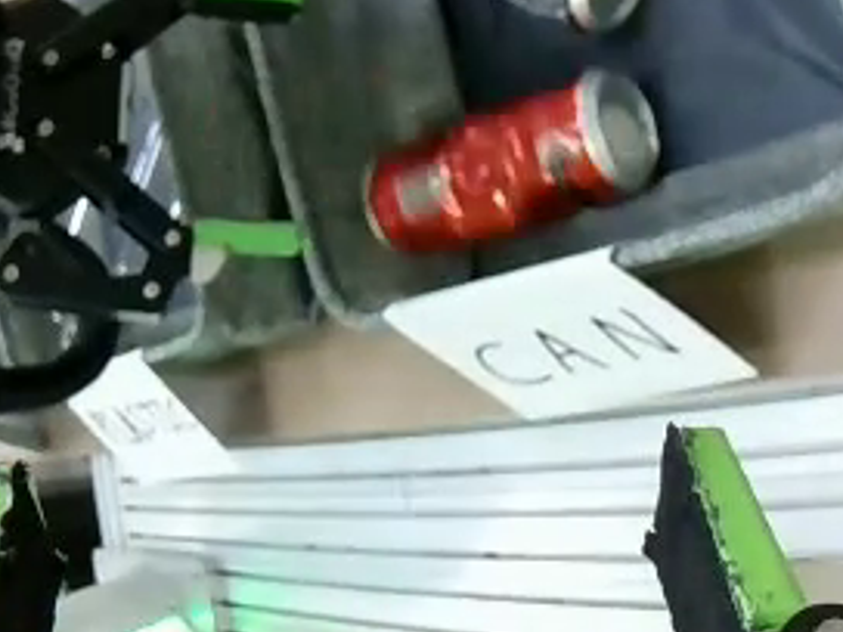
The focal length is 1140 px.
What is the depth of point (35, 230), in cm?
39.3
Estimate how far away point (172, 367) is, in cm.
74.3
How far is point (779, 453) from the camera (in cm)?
56.0
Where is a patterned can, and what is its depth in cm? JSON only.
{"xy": [525, 165], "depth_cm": 45.7}
